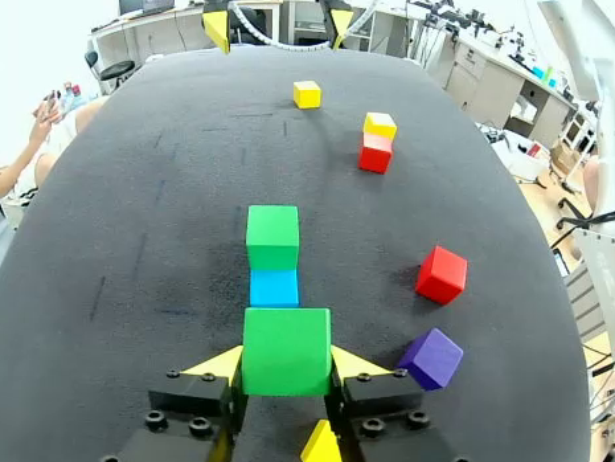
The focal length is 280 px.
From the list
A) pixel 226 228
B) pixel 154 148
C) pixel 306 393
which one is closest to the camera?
pixel 306 393

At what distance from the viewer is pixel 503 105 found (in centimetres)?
146.6

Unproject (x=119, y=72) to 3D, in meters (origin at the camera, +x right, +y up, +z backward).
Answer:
(-1.408, 1.263, -1.530)

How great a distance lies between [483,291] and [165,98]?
0.508 m

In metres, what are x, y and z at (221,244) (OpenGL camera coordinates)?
(-0.071, -0.011, -0.224)

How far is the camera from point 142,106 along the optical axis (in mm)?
367

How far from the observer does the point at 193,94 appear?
1.273 ft

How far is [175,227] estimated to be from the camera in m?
0.229

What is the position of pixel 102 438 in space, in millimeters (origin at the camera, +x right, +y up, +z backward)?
(-141, -146, -113)

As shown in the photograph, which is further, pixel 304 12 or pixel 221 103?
pixel 304 12

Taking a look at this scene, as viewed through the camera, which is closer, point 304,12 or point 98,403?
point 98,403

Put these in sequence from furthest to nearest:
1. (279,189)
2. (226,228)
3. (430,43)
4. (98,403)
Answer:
(430,43), (279,189), (226,228), (98,403)

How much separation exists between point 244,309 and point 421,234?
0.566ft

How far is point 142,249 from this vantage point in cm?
21.2

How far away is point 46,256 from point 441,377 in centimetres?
36.2

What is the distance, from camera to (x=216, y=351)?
171mm

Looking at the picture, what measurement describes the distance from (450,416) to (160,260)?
26.1 cm

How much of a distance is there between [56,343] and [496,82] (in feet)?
7.207

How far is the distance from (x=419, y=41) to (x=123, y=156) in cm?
260.6

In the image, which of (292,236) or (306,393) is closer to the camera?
(306,393)

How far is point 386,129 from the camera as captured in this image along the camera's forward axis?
30.6 cm

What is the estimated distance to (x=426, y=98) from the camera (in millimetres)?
450

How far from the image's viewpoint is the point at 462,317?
201 millimetres
